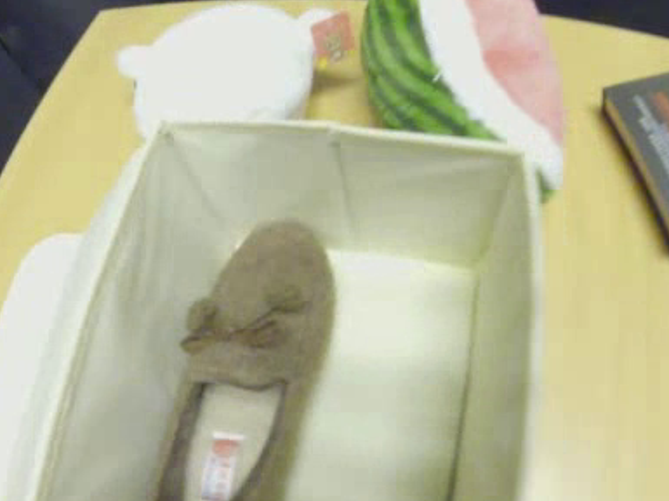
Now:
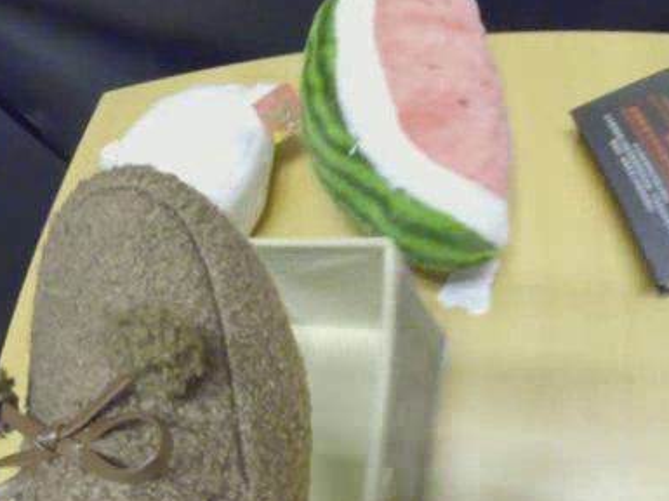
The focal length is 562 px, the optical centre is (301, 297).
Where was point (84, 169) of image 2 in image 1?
[82, 81]
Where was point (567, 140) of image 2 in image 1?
[591, 114]
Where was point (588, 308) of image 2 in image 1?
[613, 262]
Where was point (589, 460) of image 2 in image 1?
[617, 401]
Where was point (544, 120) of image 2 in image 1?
[575, 93]
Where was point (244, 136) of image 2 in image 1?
[300, 55]
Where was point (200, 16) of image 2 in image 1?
out of view
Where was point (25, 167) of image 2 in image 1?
out of view
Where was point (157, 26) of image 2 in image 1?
out of view
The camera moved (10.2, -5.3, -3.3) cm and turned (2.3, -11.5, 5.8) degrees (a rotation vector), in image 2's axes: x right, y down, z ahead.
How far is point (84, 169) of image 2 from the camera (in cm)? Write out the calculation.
Same point in image 1: (82, 81)
Lens distortion: too large to triangulate
Depth by eye ≈ 64.5 cm
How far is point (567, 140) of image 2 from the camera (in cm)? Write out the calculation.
Same point in image 1: (591, 114)
Lens distortion: too large to triangulate
Depth by eye ≈ 42.9 cm
